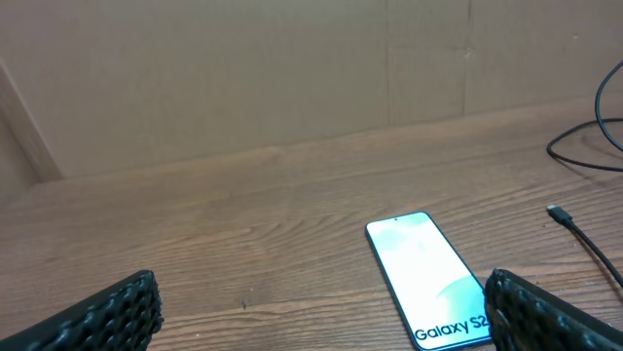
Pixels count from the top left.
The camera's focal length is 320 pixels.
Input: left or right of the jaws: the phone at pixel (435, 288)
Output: right
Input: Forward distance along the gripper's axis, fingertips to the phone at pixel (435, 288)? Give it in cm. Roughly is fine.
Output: 14
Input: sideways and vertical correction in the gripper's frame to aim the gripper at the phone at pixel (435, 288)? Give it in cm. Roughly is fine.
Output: right 11, down 14
